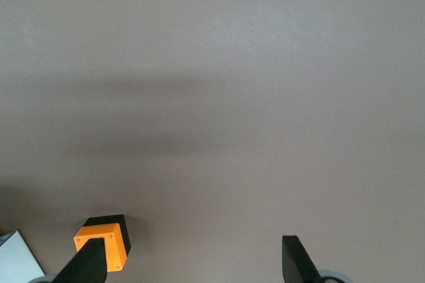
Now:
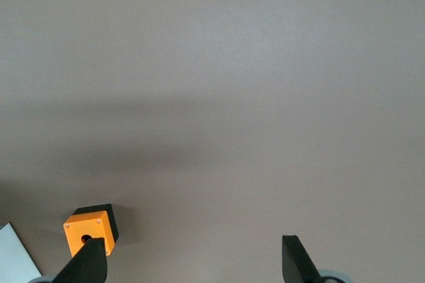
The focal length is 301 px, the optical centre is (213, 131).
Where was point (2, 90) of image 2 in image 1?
[11, 94]
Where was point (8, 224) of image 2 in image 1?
[16, 232]
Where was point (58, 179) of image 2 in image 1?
[69, 188]
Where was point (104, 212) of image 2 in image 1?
[117, 224]
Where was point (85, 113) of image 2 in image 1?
[98, 120]
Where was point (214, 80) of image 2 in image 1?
[237, 88]
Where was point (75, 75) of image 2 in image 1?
[88, 79]
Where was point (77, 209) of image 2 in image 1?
[88, 220]
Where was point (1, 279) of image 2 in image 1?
out of view
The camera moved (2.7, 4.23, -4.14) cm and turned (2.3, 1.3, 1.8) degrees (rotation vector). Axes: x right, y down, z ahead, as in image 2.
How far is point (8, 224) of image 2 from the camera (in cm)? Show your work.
Match in image 1: (16, 232)
Lens distortion: small
Without the rotation = (16, 232) rotated by (-2.3, -1.3, -1.8) degrees = (7, 254)
Shift in y = 254 - 224 = 30 px
Pixels from centre = 254 - 131 = 123 px
Depth = (focal length * move down - pixels from centre * move ahead) / shift = (301 * 4.23 - 123 * (-4.14)) / 30 = (1273.23 - (-509.22)) / 30 = 1782.45 / 30 = 59.4 cm
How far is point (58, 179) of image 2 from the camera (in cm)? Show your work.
Match in image 1: (69, 188)
Lens distortion: small
Without the rotation = (69, 188) rotated by (-2.3, -1.3, -1.8) degrees = (61, 206)
Shift in y = 206 - 179 = 27 px
Pixels from centre = 206 - 131 = 75 px
Depth = (focal length * move down - pixels from centre * move ahead) / shift = (301 * 4.23 - 75 * (-4.14)) / 27 = (1273.23 - (-310.5)) / 27 = 1583.73 / 27 = 58.7 cm
